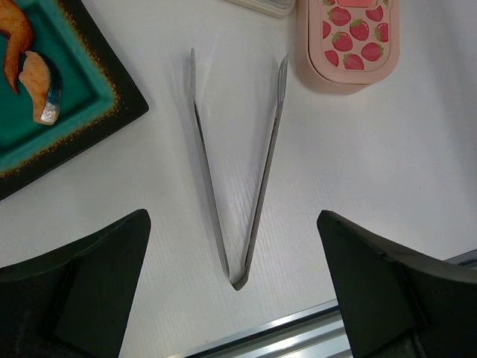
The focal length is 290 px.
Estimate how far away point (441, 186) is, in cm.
38.6
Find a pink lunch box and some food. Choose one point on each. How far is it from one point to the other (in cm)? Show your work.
Pink lunch box: at (348, 37), depth ≈ 32.0 cm
Food: at (40, 77), depth ≈ 30.2 cm
Difference across the image ≈ 33.4 cm
Depth difference = 32.0 − 30.2 = 1.8 cm
Distance = √(difference across the image² + depth difference²) = √(33.4² + 1.8²) = 33.4 cm
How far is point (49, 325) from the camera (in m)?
0.07
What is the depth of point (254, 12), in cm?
35.7
